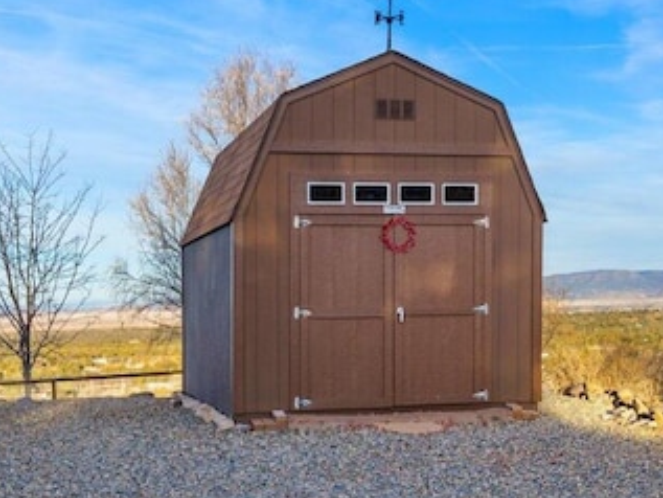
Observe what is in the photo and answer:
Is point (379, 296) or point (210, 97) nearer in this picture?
point (379, 296)

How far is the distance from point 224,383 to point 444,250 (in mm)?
3089

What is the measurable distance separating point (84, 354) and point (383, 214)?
30350 millimetres

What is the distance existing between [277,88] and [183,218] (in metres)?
3.74

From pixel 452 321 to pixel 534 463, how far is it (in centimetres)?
269

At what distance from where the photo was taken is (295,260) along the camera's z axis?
34.9 feet

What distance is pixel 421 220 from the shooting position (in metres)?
10.9

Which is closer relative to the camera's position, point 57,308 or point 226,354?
point 226,354

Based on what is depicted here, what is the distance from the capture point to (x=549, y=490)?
7.56 meters

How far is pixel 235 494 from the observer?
24.5ft

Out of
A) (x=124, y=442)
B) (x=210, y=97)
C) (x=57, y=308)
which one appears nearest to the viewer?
(x=124, y=442)

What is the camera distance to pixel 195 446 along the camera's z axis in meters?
9.58

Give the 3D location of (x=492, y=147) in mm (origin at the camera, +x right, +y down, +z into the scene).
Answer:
(1954, -1226, 11184)

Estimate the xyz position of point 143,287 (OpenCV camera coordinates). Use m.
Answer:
(-4.25, 0.88, 20.73)

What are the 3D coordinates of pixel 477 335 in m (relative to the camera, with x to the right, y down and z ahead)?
(1.77, 1.05, 11.00)

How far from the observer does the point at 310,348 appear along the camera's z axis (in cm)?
1059

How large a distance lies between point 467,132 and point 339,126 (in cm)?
158

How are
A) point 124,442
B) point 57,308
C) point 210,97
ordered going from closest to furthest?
point 124,442 < point 57,308 < point 210,97

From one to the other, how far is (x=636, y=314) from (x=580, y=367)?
178 feet

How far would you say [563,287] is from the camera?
21.0m

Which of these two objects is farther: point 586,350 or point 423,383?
point 586,350

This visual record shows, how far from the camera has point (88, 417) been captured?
12.1 meters

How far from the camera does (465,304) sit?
11.0 m
